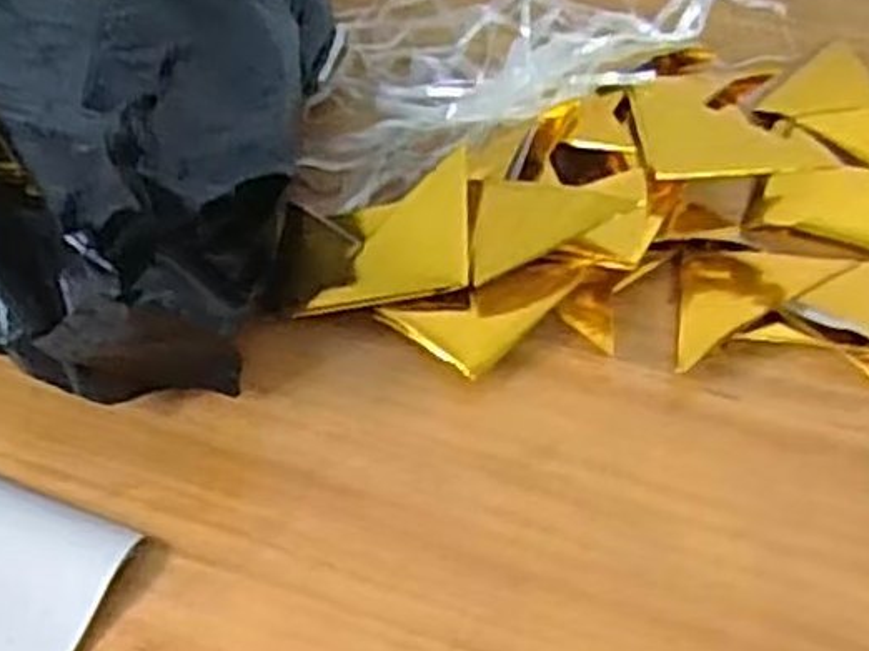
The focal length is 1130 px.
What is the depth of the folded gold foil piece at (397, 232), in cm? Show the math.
Edges: (298, 315), (467, 155)
Actual size ≈ 10.7 cm
Size in pixels = sqrt((467 - 298)^2 + (315 - 155)^2) = 233 px
Depth = focal length * actual size / size in pixels = 1130 * 10.7 / 233 = 51.9 cm
